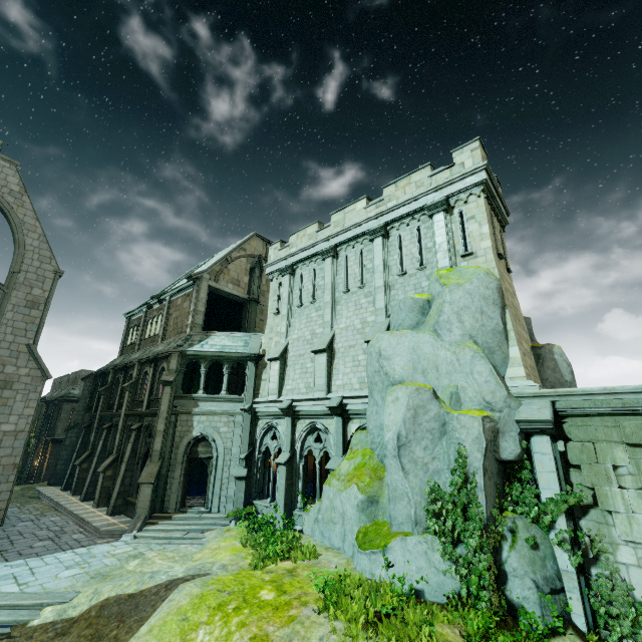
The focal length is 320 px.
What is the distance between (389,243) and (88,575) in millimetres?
17821

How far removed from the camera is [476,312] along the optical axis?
36.9 feet

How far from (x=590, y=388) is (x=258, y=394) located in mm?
15128

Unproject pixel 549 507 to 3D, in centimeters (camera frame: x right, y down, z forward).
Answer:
(612, 499, 861)

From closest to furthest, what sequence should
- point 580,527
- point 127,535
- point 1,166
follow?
1. point 580,527
2. point 127,535
3. point 1,166

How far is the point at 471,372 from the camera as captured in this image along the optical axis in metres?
10.2

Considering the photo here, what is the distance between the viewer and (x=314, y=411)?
15.4m

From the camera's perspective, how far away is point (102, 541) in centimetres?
1459

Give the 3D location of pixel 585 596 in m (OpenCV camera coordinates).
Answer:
(6.56, 6.84, 7.97)

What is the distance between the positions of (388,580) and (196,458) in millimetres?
12651

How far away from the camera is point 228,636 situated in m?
6.99

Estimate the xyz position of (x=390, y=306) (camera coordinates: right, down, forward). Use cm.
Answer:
(321, -67, 1477)

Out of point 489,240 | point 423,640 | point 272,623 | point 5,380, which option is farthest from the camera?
point 5,380

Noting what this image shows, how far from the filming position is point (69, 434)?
26.8 meters

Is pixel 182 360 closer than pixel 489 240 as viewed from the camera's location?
No

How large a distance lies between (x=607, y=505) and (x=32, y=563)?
19132 millimetres

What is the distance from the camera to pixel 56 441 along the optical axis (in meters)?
35.6

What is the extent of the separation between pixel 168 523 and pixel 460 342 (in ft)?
53.0

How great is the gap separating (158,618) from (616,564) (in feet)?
37.3

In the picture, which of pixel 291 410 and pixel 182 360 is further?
pixel 182 360

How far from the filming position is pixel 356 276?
16.7 metres

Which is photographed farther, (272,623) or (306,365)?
(306,365)

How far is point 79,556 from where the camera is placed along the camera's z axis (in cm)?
1284
